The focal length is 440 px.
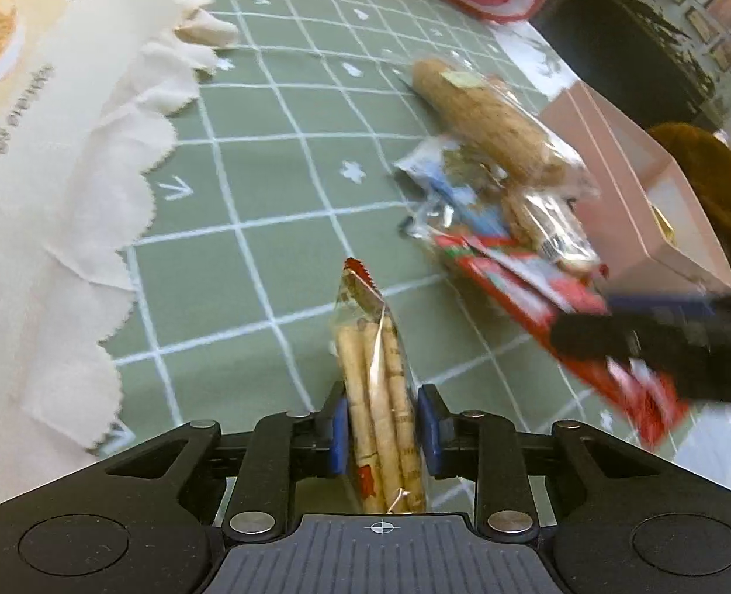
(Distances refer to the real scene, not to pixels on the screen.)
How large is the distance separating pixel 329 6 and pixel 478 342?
319 millimetres

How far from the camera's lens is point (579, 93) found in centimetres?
34.3

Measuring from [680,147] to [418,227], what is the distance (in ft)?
2.663

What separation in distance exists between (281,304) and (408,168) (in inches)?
4.71

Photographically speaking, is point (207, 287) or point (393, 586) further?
point (207, 287)

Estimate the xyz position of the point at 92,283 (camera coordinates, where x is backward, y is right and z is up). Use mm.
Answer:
(-146, -105, 5)

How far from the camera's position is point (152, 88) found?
0.194 meters

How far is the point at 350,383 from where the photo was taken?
13.3cm

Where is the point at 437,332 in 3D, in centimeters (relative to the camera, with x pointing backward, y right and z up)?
(-21.4, 3.6, -1.7)

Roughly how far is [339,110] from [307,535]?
0.256 m

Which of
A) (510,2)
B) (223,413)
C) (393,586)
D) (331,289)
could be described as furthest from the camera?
(510,2)

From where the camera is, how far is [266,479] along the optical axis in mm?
73

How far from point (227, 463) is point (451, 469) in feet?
0.175

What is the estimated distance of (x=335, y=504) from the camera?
0.479 feet

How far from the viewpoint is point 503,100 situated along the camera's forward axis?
259mm

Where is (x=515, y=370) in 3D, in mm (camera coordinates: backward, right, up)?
(-226, 81, -40)

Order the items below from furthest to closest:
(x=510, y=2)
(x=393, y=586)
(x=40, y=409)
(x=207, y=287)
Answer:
(x=510, y=2) → (x=207, y=287) → (x=40, y=409) → (x=393, y=586)

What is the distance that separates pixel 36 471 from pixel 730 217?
1006mm

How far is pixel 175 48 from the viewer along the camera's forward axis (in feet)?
0.701

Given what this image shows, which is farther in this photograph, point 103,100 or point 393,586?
point 103,100

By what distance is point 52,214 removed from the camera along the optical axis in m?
0.134

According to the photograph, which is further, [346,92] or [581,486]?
[346,92]

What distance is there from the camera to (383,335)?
13.9 centimetres
